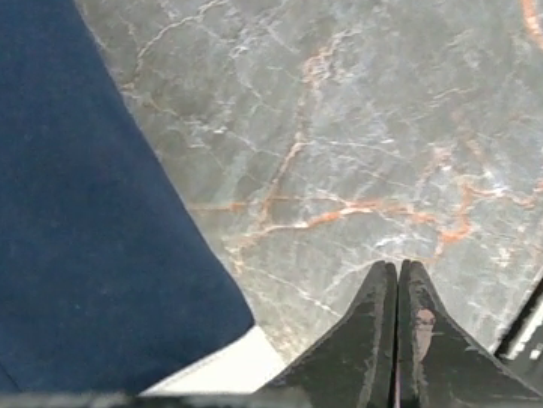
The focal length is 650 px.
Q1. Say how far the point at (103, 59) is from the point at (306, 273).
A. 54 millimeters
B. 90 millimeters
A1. B.

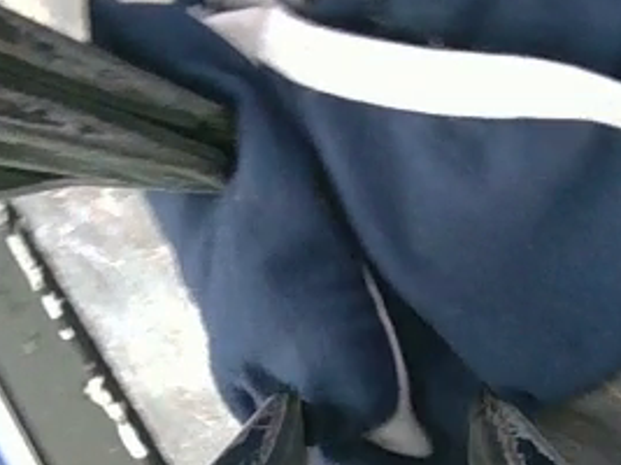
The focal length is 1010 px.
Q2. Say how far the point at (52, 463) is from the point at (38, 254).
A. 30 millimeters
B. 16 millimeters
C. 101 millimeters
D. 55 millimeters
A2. D.

